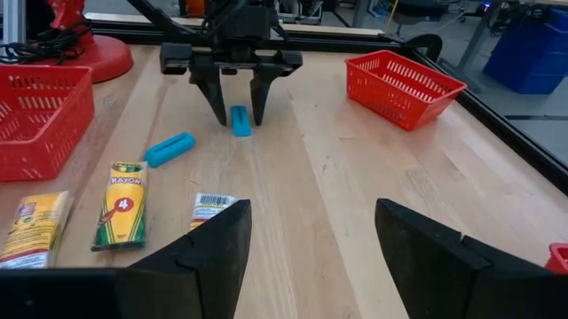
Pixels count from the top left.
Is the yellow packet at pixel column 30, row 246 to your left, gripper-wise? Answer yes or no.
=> yes
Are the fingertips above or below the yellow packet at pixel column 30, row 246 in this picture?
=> In the picture, the fingertips are above the yellow packet at pixel column 30, row 246.
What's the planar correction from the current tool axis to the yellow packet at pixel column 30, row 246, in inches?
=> It's 7.8 inches to the left and 3.0 inches down in the gripper's frame.
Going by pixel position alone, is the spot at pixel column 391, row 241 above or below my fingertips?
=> In the photo, the spot at pixel column 391, row 241 is below the fingertips.
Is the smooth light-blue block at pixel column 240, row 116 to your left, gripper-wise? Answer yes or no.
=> yes
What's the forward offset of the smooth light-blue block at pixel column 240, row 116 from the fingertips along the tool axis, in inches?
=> 11.2 inches more.
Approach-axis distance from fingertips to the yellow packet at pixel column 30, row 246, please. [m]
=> Approximately 0.077 metres.
